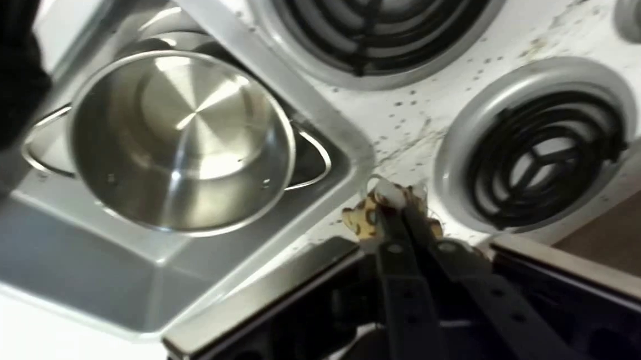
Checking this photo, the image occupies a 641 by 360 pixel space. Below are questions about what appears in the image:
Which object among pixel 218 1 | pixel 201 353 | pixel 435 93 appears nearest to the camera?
pixel 201 353

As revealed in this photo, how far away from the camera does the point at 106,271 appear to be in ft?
1.106

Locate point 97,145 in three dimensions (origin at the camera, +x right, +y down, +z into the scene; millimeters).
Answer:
(-135, -21, 253)

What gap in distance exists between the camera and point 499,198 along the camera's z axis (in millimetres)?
272

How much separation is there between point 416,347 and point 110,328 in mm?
324

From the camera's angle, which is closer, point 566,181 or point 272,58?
point 272,58

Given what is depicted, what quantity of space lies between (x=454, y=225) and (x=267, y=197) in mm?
139

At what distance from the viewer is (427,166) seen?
270mm

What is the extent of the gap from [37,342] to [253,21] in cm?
31.6

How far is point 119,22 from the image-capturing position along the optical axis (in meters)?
0.209

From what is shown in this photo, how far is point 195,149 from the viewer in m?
0.273

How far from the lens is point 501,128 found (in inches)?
9.67

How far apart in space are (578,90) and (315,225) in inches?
7.29

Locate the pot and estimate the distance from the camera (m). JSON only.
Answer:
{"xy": [171, 134], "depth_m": 0.265}

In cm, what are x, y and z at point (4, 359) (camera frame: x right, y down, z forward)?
(-26.2, 15.0, 34.6)

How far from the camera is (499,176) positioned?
0.861ft

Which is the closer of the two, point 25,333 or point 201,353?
point 201,353

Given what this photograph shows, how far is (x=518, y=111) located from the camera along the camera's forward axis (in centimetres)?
24.1
